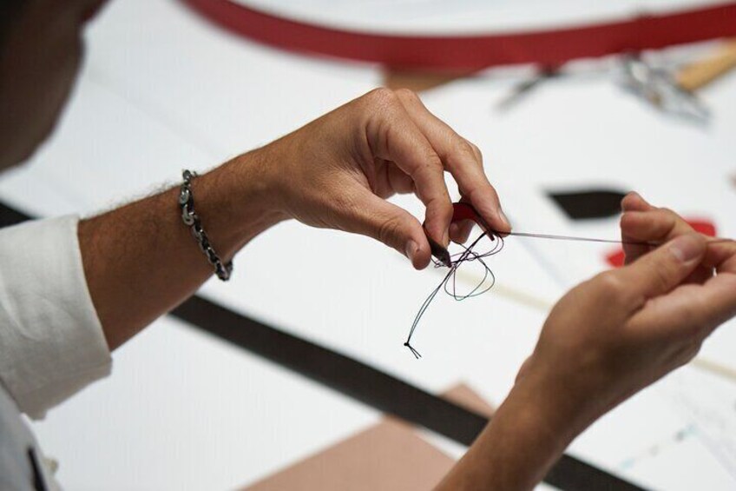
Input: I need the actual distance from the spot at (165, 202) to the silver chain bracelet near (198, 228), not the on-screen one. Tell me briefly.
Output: Close to 0.028 m.
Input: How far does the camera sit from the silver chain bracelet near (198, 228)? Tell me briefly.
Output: 0.814 m.
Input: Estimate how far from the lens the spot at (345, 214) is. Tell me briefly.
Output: Its depth is about 0.757 m.
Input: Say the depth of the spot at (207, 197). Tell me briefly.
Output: Looks like 0.813 m.
